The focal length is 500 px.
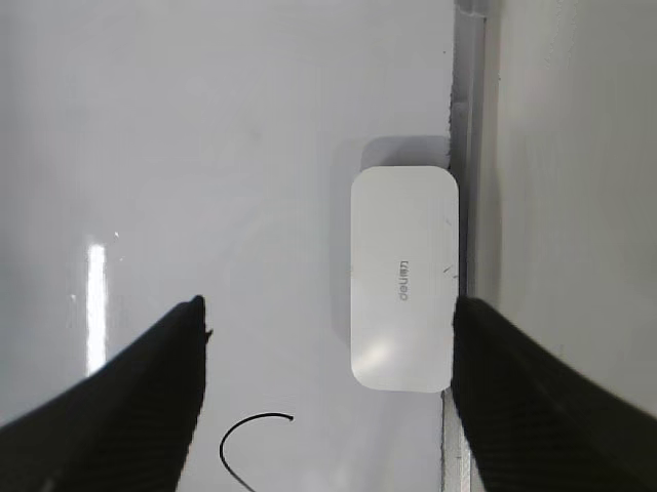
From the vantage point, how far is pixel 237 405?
1.094ft

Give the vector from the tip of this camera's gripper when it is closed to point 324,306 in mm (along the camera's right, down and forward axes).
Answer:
(-3, 26, 202)

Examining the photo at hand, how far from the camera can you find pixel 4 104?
34.3 centimetres

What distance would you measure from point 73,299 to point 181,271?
0.079m

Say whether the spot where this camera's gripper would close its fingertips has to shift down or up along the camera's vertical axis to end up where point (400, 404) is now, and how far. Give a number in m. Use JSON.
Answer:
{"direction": "down", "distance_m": 0.087}

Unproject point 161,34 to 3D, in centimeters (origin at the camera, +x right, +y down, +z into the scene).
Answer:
(-10.9, -12.4, 32.6)

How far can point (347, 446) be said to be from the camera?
12.85 inches

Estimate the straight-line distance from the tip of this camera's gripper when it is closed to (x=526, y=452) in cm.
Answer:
5.2

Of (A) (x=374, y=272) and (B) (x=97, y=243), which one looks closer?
(A) (x=374, y=272)

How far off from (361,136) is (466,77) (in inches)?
2.82

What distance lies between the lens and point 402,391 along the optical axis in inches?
11.64

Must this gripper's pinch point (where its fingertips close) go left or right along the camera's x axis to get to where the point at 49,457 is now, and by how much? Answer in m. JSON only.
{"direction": "left", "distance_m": 0.034}

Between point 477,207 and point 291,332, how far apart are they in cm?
14.3

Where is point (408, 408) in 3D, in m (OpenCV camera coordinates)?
(0.049, 0.115, 0.320)

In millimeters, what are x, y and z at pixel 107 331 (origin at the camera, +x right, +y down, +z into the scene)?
(-151, 71, 343)

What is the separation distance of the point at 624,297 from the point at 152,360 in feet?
0.989

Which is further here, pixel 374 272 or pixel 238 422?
pixel 238 422

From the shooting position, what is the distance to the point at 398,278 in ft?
0.946

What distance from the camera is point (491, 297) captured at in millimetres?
315

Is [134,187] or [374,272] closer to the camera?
[374,272]

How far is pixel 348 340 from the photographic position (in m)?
0.323

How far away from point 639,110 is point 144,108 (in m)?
0.304

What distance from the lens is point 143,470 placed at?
85mm

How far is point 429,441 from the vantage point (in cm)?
31.9

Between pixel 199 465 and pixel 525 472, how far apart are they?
1.005 feet
